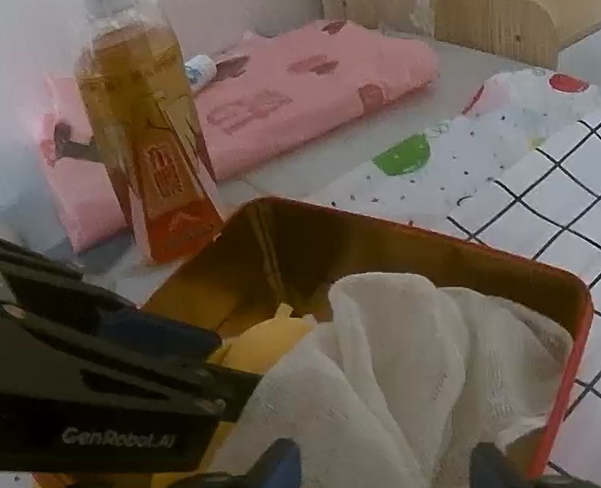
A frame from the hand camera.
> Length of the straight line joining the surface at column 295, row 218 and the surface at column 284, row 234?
~1.5 centimeters.
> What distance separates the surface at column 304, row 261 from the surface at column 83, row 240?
~19.3 centimeters.
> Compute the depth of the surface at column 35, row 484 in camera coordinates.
~26.3 centimeters.
